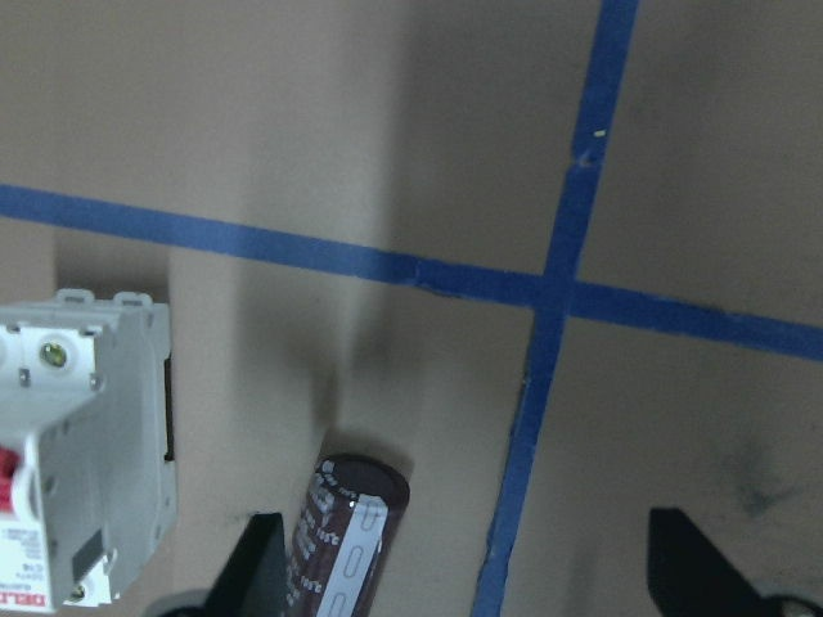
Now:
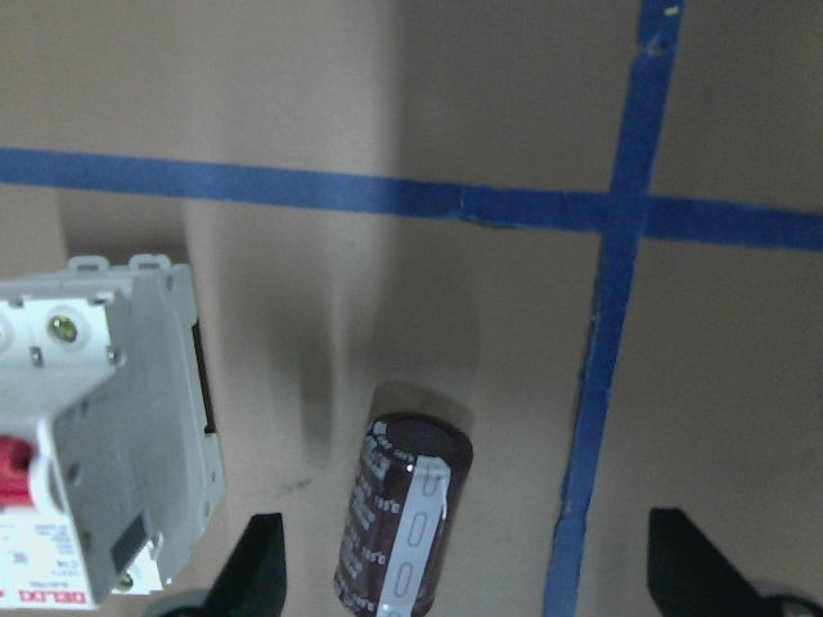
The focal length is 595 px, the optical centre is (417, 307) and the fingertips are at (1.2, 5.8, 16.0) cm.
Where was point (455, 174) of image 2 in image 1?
[413, 247]
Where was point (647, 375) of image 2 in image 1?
[568, 436]
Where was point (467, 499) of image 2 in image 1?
[401, 538]
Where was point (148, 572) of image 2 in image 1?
[100, 586]
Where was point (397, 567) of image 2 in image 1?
[332, 596]
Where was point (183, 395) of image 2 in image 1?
[149, 423]
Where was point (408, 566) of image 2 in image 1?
[341, 596]
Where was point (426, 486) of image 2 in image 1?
[364, 522]
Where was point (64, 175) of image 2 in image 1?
[63, 215]
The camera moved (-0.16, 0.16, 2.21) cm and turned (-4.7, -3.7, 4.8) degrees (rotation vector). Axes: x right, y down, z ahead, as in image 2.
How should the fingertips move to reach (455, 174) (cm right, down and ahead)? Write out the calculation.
Same point in image 1: (413, 247)
Lens distortion: small
Without the rotation = (413, 247) rotated by (4.7, 3.7, -4.8) degrees = (444, 196)
Parallax in y = 196 - 174 = 22 px
Pixels from centre = 196 - 307 = -111 px
Depth = (focal length * move down - pixels from centre * move ahead) / parallax = (595 * 0.16 - (-111) * 2.21) / 22 = (95.2 - (-245.31)) / 22 = 340.51 / 22 = 15.5 cm
Right of the camera = (x - centre x) * depth / focal length = (455 - 417) * 15.5 / 595 = 1.0 cm
Down from the camera = (y - centre y) * depth / focal length = (174 - 307) * 15.5 / 595 = -3.5 cm
From the fingertips = (right, down, depth) - fingertips = (1.0, -3.5, 15.5) - (1.2, 5.8, 16.0) = (-0.2, -9.3, -0.5) cm
Between the fingers? no
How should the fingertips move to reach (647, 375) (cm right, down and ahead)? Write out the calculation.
Same point in image 1: (568, 436)
Lens distortion: small
Without the rotation = (568, 436) rotated by (4.7, 3.7, -4.8) degrees = (616, 373)
Parallax in x = 616 - 647 = -31 px
Pixels from centre = 616 - 417 = 199 px
Depth = (focal length * move right - pixels from centre * move ahead) / parallax = (595 * (-0.16) - 199 * 2.21) / (-31) = (-95.2 - 439.79) / (-31) = -534.99 / (-31) = 17.3 cm
Right of the camera = (x - centre x) * depth / focal length = (647 - 417) * 17.3 / 595 = 6.7 cm
Down from the camera = (y - centre y) * depth / focal length = (375 - 307) * 17.3 / 595 = 2.0 cm
From the fingertips = (right, down, depth) - fingertips = (6.7, 2.0, 17.3) - (1.2, 5.8, 16.0) = (5.5, -3.8, 1.3) cm
Between the fingers? no
